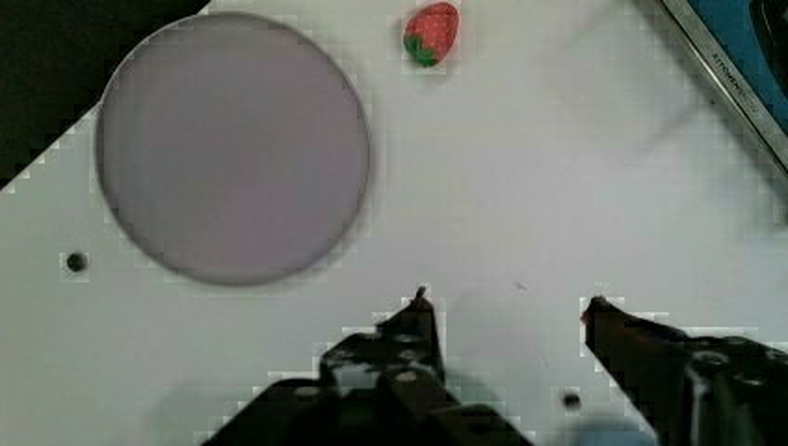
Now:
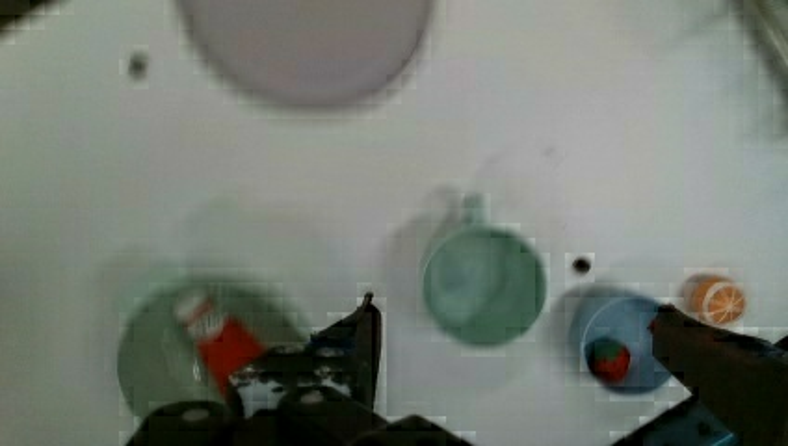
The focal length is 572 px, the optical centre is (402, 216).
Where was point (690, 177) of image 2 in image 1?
out of view
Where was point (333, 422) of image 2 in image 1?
on the gripper
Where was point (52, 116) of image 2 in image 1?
out of view
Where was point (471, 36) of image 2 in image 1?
out of view
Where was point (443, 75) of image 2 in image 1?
out of view
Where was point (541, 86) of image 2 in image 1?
out of view
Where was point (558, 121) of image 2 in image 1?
out of view
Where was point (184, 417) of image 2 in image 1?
on the gripper
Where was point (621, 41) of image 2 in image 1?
out of view
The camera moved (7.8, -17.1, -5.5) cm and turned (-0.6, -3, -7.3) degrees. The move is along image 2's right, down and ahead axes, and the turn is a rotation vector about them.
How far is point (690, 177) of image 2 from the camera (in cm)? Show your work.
In image 1: out of view, so can't triangulate
Depth ~ 58.0 cm
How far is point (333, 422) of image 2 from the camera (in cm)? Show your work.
In image 1: it moves with the camera, so can't triangulate
Depth ~ 9.4 cm
